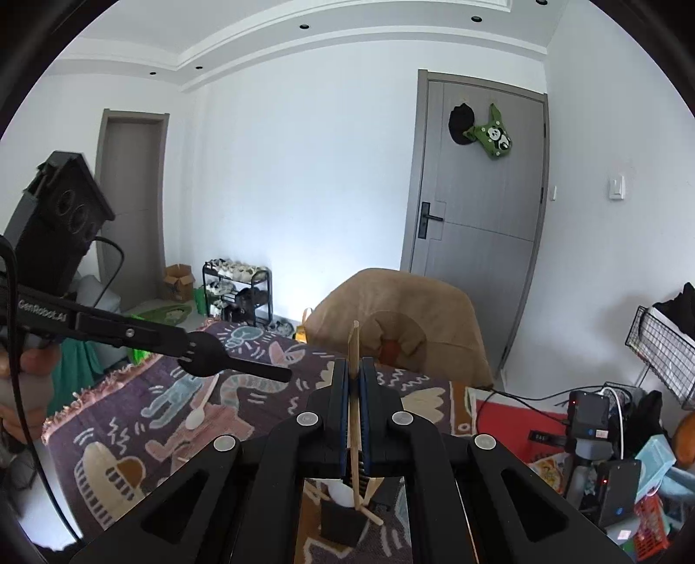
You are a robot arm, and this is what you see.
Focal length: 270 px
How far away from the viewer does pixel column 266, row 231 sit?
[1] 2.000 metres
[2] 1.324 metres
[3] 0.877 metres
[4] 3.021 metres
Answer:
[1]
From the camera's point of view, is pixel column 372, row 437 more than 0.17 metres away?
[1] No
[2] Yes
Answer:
[1]
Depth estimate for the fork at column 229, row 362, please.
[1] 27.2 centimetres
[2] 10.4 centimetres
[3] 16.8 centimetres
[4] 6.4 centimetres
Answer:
[3]
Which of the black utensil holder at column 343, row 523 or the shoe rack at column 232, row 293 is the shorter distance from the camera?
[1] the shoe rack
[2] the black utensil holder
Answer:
[2]
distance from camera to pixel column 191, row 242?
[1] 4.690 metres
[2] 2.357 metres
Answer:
[2]
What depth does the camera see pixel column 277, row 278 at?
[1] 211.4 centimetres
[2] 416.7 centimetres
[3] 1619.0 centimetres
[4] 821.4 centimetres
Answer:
[1]
